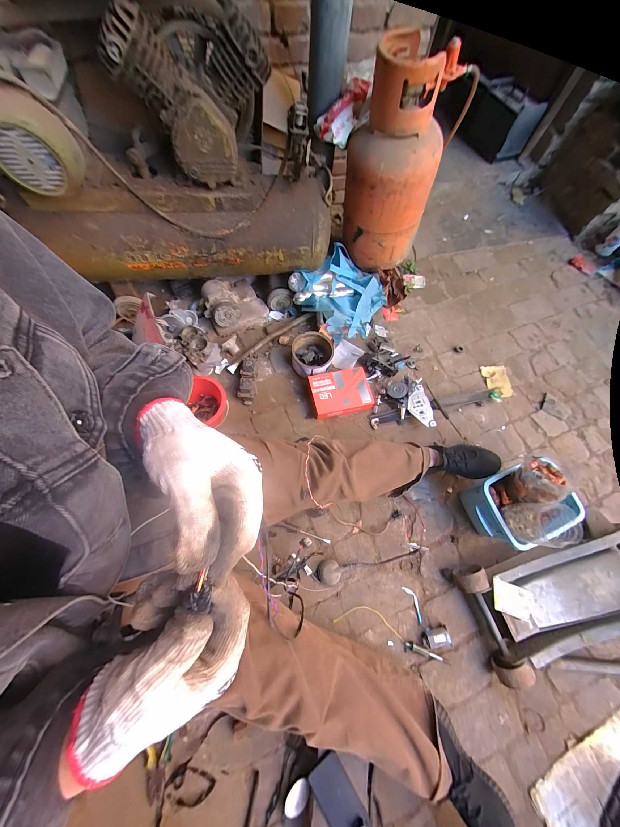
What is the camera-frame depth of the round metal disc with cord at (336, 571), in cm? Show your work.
Edge pixels: (317, 565), (426, 551)
Actual span across the view ~ 32.0 cm
Span in the image = sqrt((426 - 317)**2 + (565 - 551)**2) = 110 px
Focal length ~ 270 px
Distance = focal length * actual span / span in the image = 270 * 32.0 / 110 = 78.5 cm
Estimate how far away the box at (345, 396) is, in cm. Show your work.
Edge pixels: (311, 398), (370, 386)
Actual span across the view ~ 21.7 cm
Span in the image = sqrt((370 - 311)**2 + (398 - 386)**2) = 60 px
Distance = focal length * actual span / span in the image = 270 * 21.7 / 60 = 97.7 cm
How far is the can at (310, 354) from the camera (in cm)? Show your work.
Edge pixels: (307, 331), (306, 377)
Actual span across the view ~ 17.0 cm
Span in the image = sqrt((307 - 306)**2 + (377 - 331)**2) = 46 px
Distance = focal length * actual span / span in the image = 270 * 17.0 / 46 = 99.8 cm
